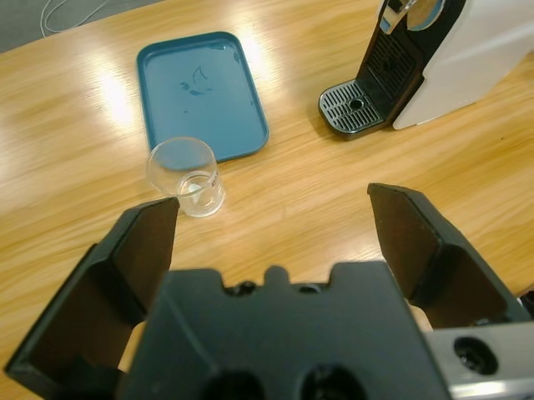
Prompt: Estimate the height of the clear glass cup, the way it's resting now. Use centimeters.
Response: Roughly 8 cm.

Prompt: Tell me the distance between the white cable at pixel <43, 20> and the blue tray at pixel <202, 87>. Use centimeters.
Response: Roughly 198 cm.

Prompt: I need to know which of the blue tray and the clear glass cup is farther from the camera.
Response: The blue tray.

